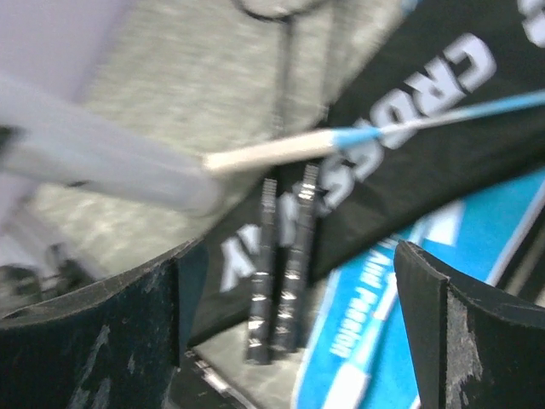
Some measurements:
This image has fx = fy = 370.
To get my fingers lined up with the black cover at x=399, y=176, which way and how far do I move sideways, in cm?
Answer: Right by 8.6 cm
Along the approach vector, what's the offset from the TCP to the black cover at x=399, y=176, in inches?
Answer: Approx. 6.5 in
